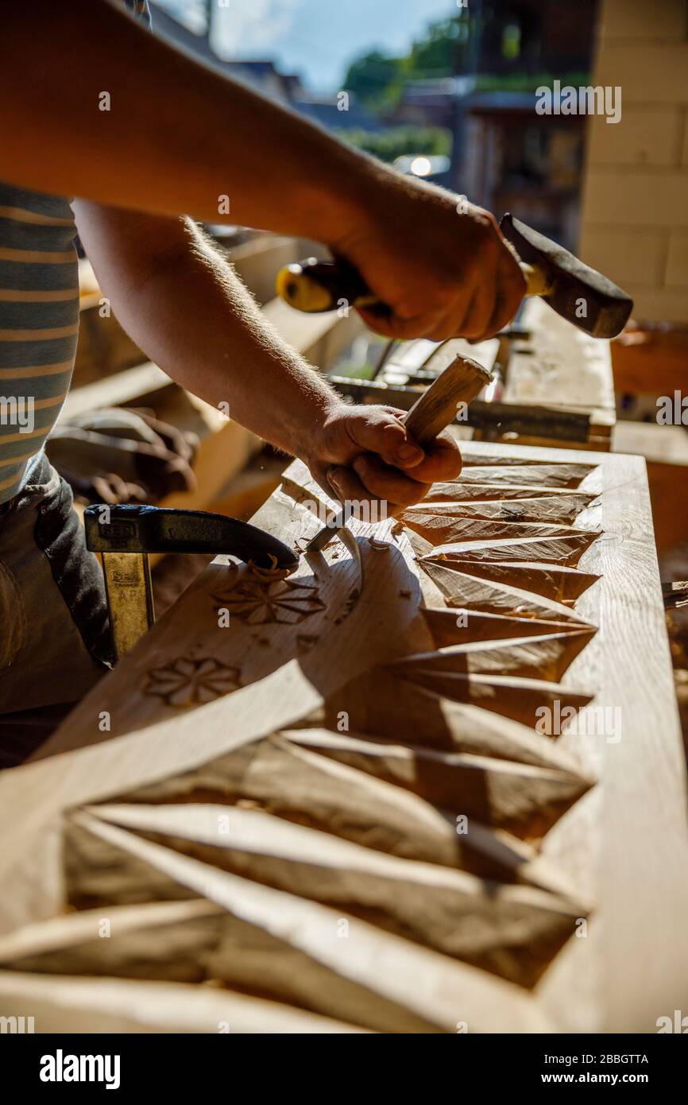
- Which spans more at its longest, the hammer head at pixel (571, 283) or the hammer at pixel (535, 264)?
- The hammer.
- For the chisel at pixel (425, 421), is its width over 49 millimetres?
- No.
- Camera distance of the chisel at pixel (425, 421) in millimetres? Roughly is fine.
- 812 millimetres.
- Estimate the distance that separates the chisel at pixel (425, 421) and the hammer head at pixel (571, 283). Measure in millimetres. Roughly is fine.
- 146 millimetres.
